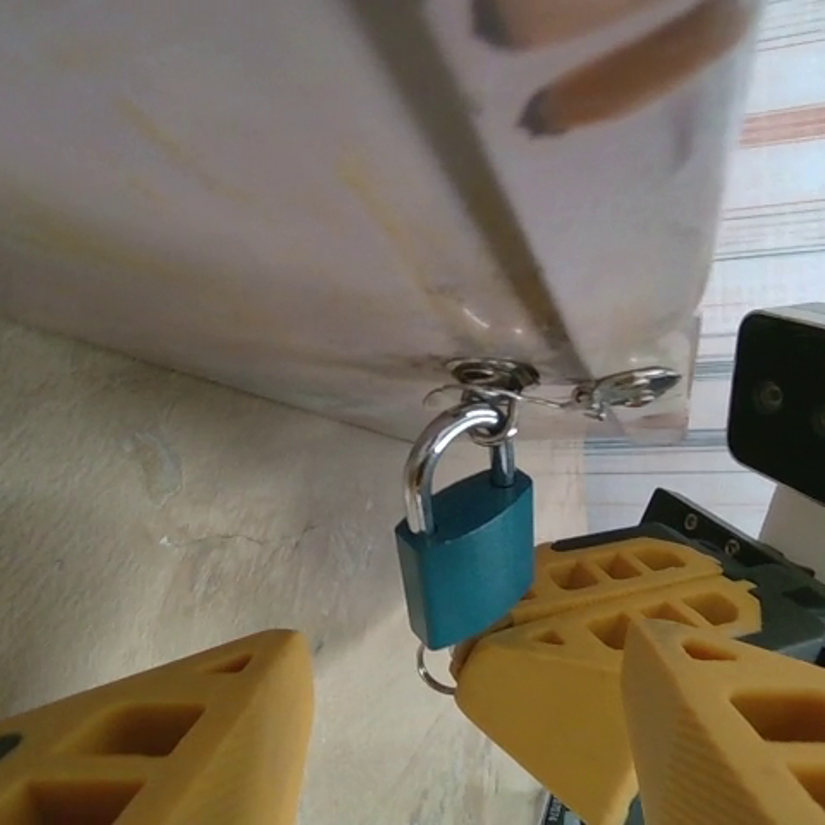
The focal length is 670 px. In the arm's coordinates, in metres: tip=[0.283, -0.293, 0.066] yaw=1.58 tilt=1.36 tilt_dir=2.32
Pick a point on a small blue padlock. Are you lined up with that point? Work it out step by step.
Small blue padlock: at (464, 537)
Where the gripper would land if lowered straight down: (153, 640)
Gap right in the picture ~ 0.008 m
Gap up in the picture ~ 0.017 m
Picture right, in the arm's axes = (cos(yaw), sin(yaw)) = (cos(1.58), sin(1.58)) = (-0.009, 1.000)
Picture up, in the arm's axes = (-sin(yaw), cos(yaw)) = (-1.000, -0.009)
Move = gap right * picture right + gap up * picture up = 0.008 * (-0.009, 1.000) + 0.017 * (-1.000, -0.009) = (-0.017, 0.008) m
Target = tip + move = (0.283, -0.293) + (-0.017, 0.008) = (0.266, -0.285) m
Distance to move = sqrt((-0.017)**2 + 0.008**2) = 0.019 m
Lined up (within 0.02 m)? 0.019 < 0.02, so yes
